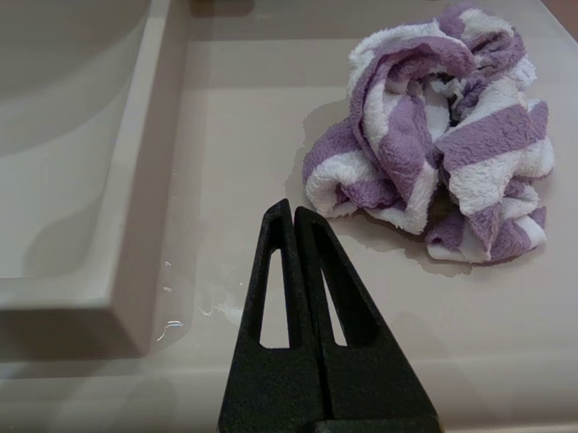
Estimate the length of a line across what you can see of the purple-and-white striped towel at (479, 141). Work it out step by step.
True size ≈ 13.4 cm
Edges: (347, 92), (552, 168)
Apparent size = √((552 - 347)² + (168 - 92)²) = 219 px
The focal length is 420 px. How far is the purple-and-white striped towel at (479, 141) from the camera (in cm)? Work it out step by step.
Distance = focal length · true size / apparent size = 420 · 13.4 / 219 = 25.7 cm
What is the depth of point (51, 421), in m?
0.202
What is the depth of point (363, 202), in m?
0.243
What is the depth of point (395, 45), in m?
0.223
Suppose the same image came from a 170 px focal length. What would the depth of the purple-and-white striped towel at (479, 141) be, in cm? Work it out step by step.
Distance = focal length · true size / apparent size = 170 · 13.4 / 219 = 10.4 cm
